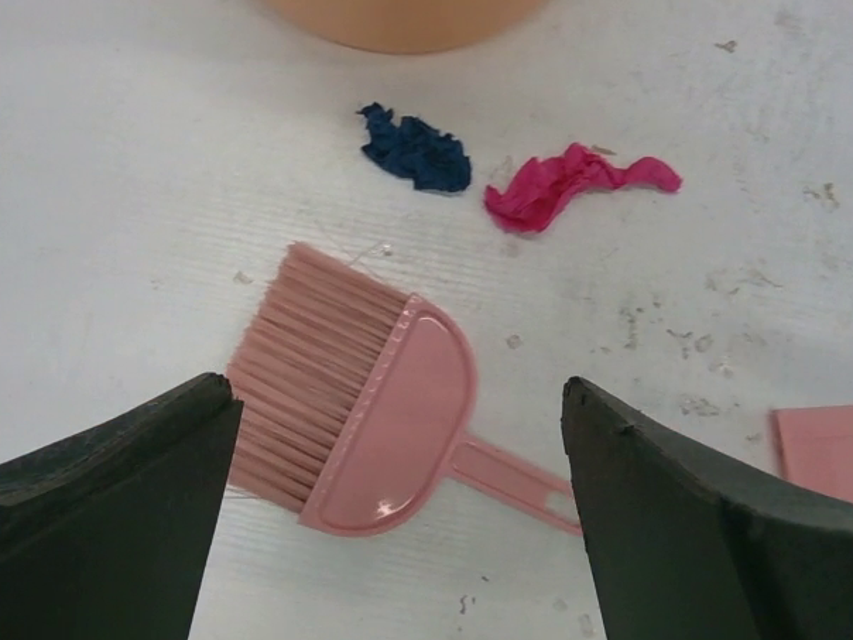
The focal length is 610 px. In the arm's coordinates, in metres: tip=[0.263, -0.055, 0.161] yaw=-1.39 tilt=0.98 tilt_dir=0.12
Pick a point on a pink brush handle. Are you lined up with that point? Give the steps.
Pink brush handle: at (483, 465)
Going straight down, the gripper lands at: (379, 382)
Offset right in the picture ≈ 0.052 m
Offset up in the picture ≈ -0.041 m
Picture right, in the arm's axes = (cos(yaw), sin(yaw)) = (cos(-1.39), sin(-1.39)) = (0.180, -0.984)
Picture up, in the arm's axes = (-sin(yaw), cos(yaw)) = (0.984, 0.180)
Move = offset right × picture right + offset up × picture up = 0.052 × (0.180, -0.984) + (-0.041) × (0.984, 0.180) = (-0.031, -0.059) m
Goal = tip + move = (0.263, -0.055) + (-0.031, -0.059) = (0.232, -0.114) m
Distance to move = √((-0.031)² + (-0.059)²) = 0.067 m
Lined up (within 0.02 m)? 0.067 ≥ 0.02, so no
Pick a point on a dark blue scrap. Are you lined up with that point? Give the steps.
Dark blue scrap: at (408, 149)
Going straight down, the gripper lands at: (379, 382)
Offset right in the picture ≈ 0.012 m
Offset up in the picture ≈ 0.113 m
Picture right, in the arm's axes = (cos(yaw), sin(yaw)) = (cos(-1.39), sin(-1.39)) = (0.180, -0.984)
Picture up, in the arm's axes = (-sin(yaw), cos(yaw)) = (0.984, 0.180)
Move = offset right × picture right + offset up × picture up = 0.012 × (0.180, -0.984) + 0.113 × (0.984, 0.180) = (0.113, 0.009) m
Goal = tip + move = (0.263, -0.055) + (0.113, 0.009) = (0.376, -0.046) m
Distance to move = √(0.113² + 0.009²) = 0.113 m
Lined up (within 0.02 m)? 0.113 ≥ 0.02, so no
